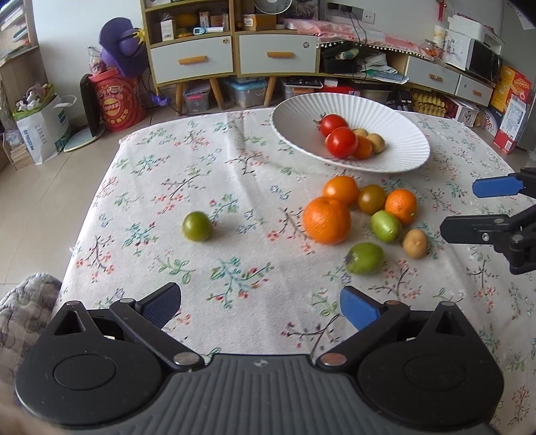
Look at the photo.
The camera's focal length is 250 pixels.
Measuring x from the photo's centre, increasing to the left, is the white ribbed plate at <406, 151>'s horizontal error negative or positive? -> negative
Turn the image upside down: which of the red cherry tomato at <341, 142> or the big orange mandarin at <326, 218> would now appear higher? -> the big orange mandarin
